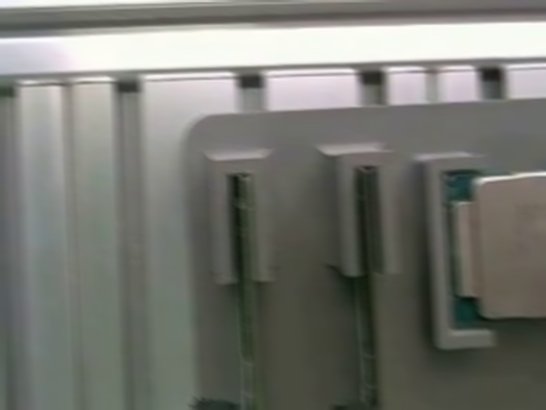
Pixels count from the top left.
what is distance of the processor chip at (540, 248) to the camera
21 cm
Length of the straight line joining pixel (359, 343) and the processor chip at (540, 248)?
6 cm
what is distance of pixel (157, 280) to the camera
22 cm
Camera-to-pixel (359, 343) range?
22 cm
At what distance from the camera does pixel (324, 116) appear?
22 cm
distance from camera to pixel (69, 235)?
22 cm
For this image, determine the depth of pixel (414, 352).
22 cm
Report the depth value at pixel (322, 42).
22 cm
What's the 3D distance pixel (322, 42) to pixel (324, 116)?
3 cm
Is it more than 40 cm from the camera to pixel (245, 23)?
nope
